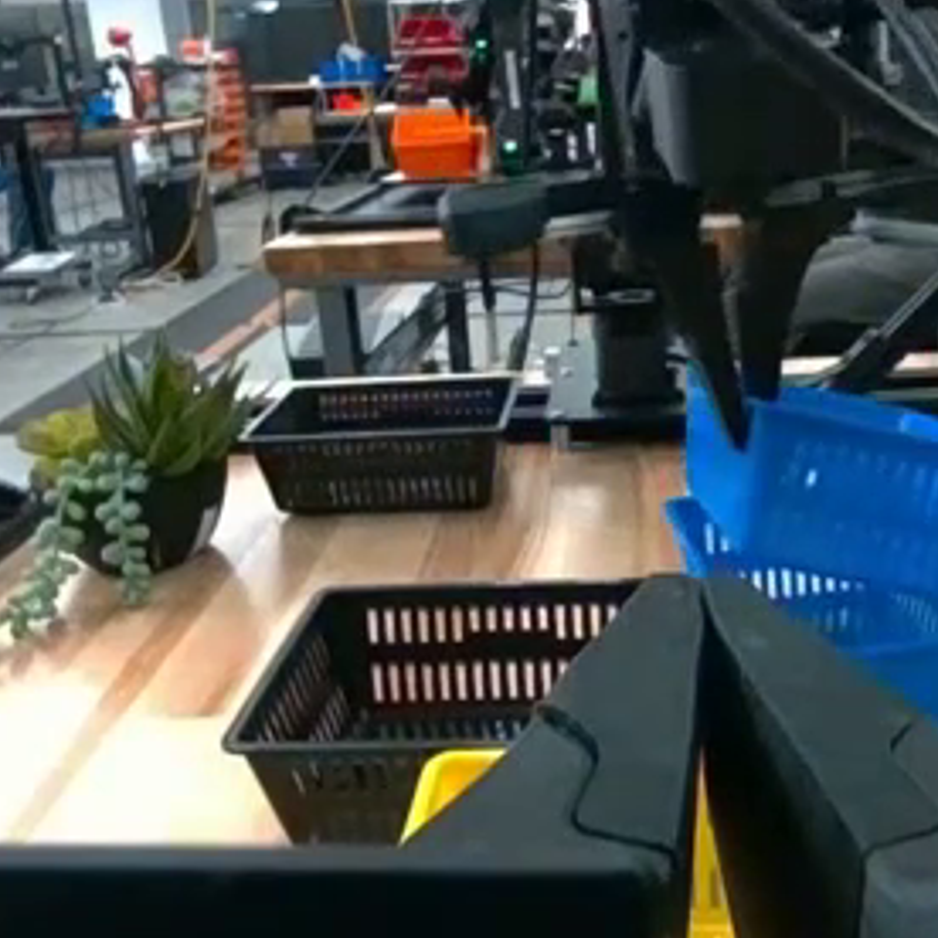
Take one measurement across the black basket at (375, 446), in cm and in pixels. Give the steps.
Physical span ~ 14.1 cm
Edge pixels: (253, 450), (498, 441)
Span in pixels = sqrt((498 - 253)**2 + (450 - 441)**2) = 245 px
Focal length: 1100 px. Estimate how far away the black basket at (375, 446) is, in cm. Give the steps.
Depth = focal length * physical span / span in pixels = 1100 * 14.1 / 245 = 63.3 cm
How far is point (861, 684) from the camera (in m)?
0.079
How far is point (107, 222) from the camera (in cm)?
496.6
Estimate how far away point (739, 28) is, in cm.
29.8
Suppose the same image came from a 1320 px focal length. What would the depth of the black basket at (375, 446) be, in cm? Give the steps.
Depth = focal length * physical span / span in pixels = 1320 * 14.1 / 245 = 76.0 cm
